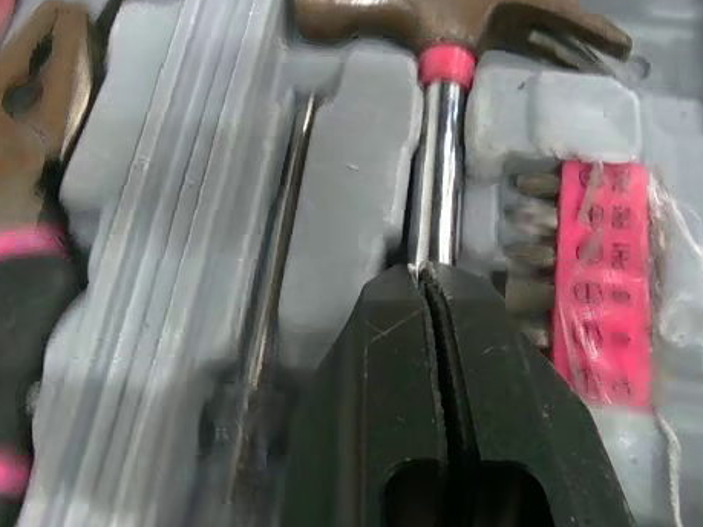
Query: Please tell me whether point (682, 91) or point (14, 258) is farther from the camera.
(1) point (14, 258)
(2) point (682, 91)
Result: (2) point (682, 91)
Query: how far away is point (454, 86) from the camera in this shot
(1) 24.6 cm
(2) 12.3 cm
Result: (2) 12.3 cm
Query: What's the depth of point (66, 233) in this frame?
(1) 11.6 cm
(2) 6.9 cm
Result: (1) 11.6 cm
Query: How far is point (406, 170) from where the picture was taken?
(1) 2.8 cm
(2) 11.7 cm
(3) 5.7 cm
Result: (2) 11.7 cm
